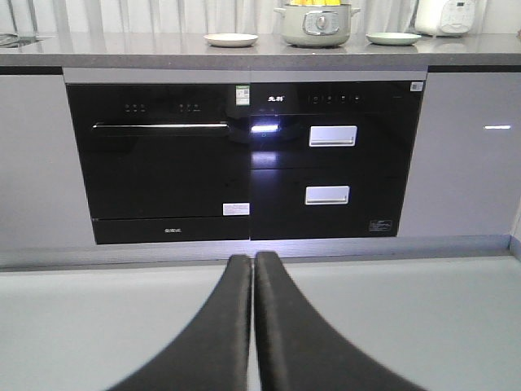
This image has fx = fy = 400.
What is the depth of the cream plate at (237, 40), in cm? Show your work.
Real size ≈ 16.9 cm
Endpoints: (207, 40), (256, 40)
Size in pixels = 256 - 207 = 49 px
Depth = focal length * real size / size in pixels = 400 * 16.9 / 49 = 138.0 cm
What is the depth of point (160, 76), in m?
1.28
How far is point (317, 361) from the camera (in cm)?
6.6
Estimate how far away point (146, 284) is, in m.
1.49
